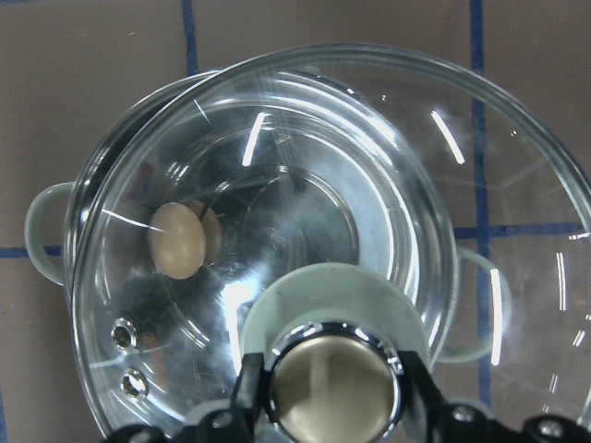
> What is the depth value of the surface at [530, 49]?
34.1 centimeters
> What is the depth value of the surface at [513, 316]?
36.4 centimeters
> What is the depth value of the surface at [374, 399]?
13.0 centimeters
> What is the depth value of the surface at [43, 141]?
40.1 centimeters
